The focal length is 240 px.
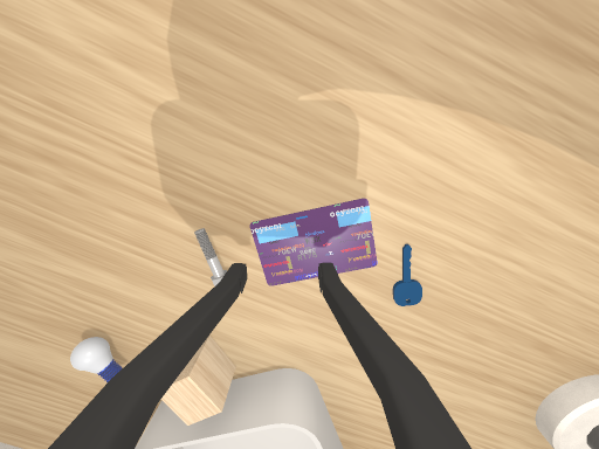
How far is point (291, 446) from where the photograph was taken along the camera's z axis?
0.247 metres

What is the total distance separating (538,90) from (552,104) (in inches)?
0.52

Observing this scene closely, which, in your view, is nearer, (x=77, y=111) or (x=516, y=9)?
(x=516, y=9)

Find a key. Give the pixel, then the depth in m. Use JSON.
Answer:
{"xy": [407, 284], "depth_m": 0.185}

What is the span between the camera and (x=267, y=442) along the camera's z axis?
0.246 m

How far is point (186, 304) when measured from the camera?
7.87 inches

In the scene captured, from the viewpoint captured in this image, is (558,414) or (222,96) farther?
(558,414)

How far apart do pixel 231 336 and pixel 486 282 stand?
8.25 inches

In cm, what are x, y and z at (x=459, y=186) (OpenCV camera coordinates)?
(10.8, -2.6, 16.4)

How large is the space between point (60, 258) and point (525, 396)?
1.363 feet

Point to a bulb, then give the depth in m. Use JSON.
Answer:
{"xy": [95, 358], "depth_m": 0.195}

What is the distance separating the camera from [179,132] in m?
0.158

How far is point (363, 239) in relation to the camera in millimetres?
177

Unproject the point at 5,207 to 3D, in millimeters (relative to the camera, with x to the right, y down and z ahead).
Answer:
(-214, -12, 177)

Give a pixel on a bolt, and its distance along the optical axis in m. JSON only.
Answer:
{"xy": [210, 256], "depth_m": 0.176}

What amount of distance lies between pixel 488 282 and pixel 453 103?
0.440 feet

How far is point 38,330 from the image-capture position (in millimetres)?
212

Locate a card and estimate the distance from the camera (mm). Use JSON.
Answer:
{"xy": [315, 241], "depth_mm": 179}

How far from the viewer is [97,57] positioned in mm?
146

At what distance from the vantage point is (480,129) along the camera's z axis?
0.502ft

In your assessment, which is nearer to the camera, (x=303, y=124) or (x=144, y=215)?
(x=303, y=124)

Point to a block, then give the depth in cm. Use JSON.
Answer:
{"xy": [201, 385], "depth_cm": 17.7}
